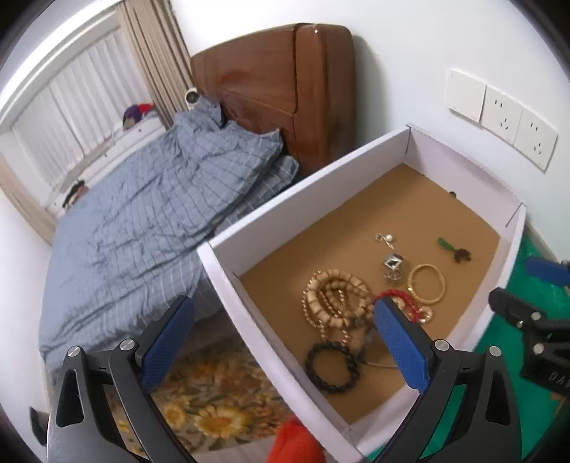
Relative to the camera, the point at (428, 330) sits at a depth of two hundred thirty-nine millimetres.
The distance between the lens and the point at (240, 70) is seven hundred forty-nine millimetres.
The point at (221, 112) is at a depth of one thousand two hundred fifty-seven millimetres.
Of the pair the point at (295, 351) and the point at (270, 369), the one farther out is the point at (295, 351).
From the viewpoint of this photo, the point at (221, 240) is two hundred eighty-four millimetres away.
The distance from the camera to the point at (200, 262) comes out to seven hundred forty-four millimetres.
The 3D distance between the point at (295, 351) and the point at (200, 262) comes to five hundred seventy-one millimetres.
